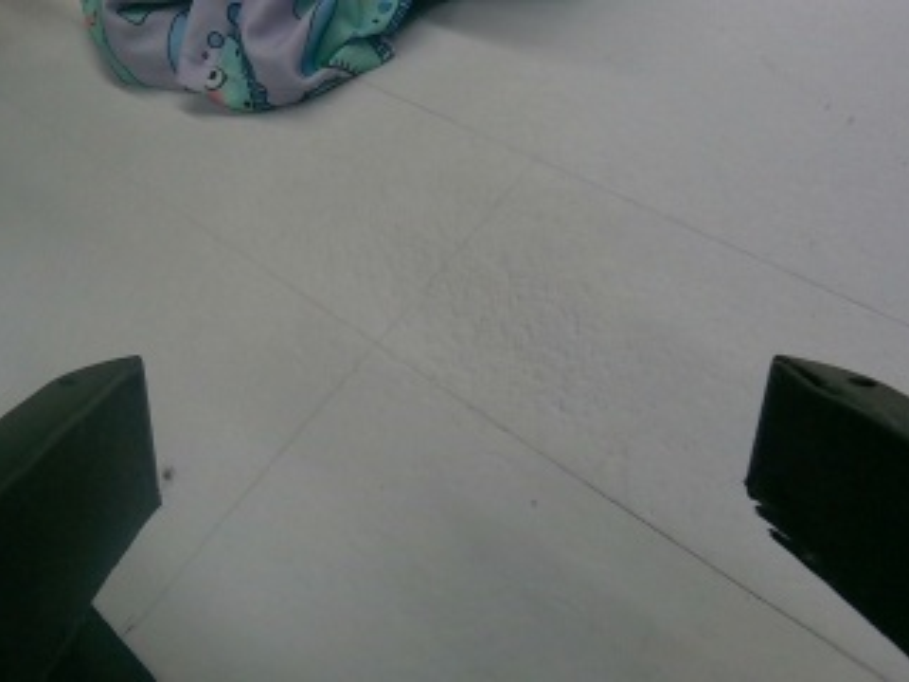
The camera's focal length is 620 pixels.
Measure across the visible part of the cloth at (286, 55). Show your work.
Real span ~ 12.4 cm
Edge pixels: (103, 55), (390, 55)
Span in pixels = 390 - 103 = 287 px
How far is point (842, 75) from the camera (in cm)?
22.3
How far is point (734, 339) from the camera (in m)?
0.182
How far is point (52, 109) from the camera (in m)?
0.276
